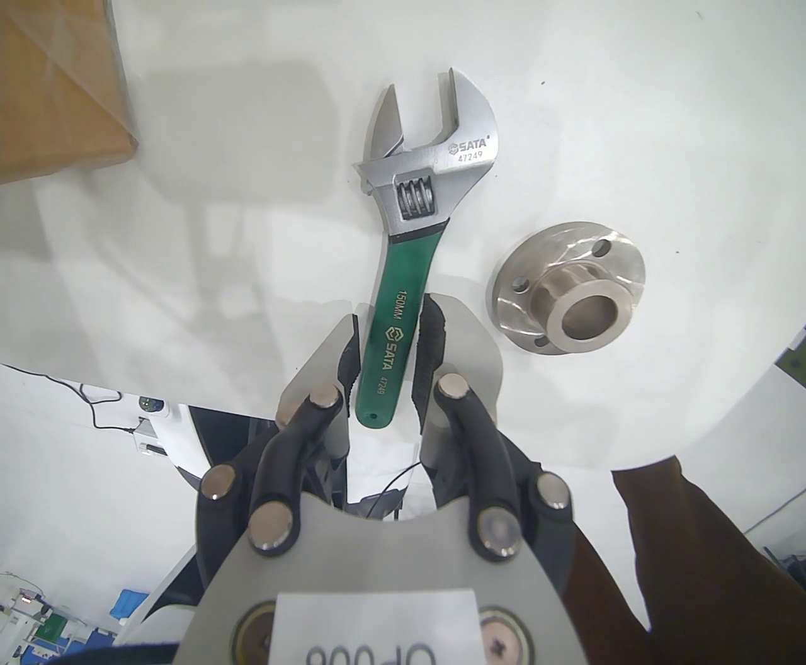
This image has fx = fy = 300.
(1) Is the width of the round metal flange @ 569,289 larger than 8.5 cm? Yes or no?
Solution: no
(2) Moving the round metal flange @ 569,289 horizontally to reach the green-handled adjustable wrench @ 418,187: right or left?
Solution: left
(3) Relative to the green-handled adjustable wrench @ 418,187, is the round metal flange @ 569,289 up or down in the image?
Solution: down
